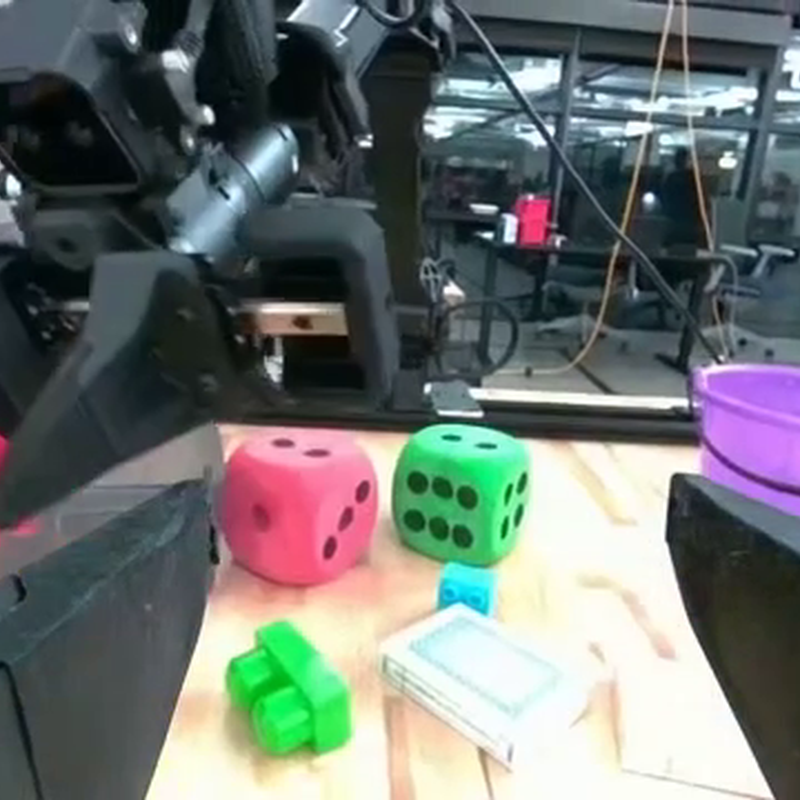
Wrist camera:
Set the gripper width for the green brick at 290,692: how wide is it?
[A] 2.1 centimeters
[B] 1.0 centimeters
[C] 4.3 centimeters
[C]
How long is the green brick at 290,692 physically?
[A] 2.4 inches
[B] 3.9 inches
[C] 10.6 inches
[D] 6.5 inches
[A]
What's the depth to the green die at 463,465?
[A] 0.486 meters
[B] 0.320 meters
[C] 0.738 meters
[A]
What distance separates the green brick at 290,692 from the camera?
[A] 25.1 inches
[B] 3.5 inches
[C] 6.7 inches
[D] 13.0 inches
[D]
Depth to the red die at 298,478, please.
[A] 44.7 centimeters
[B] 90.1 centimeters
[A]
